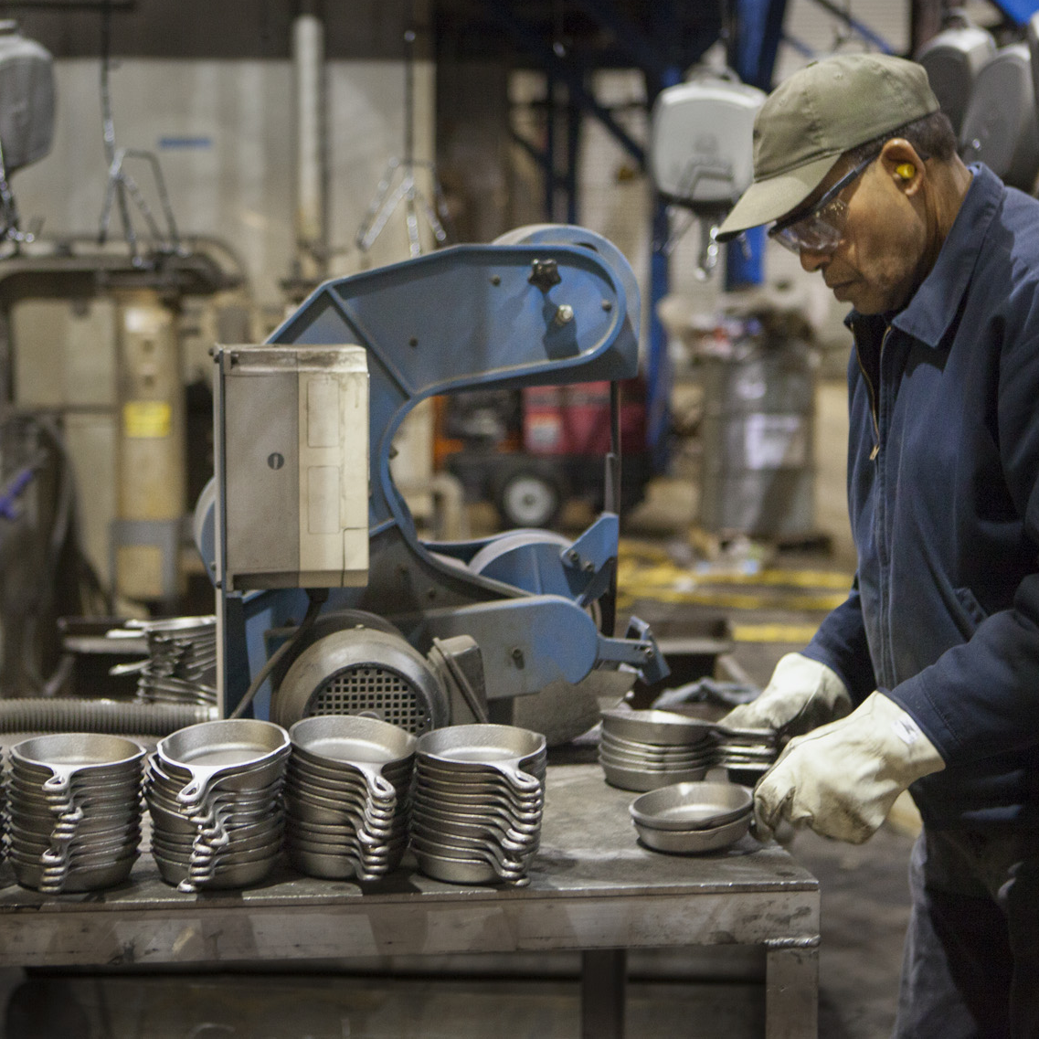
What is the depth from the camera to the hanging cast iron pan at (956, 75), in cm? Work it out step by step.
Edges: (957, 8), (960, 129)
Real span across the view ≈ 35.8 cm
Apparent span = √((960 − 957)² + (129 − 8)²) = 121 px
Focal length ≈ 1500 px
Distance from the camera = focal length × real span / apparent span = 1500 × 35.8 / 121 = 443.8 cm
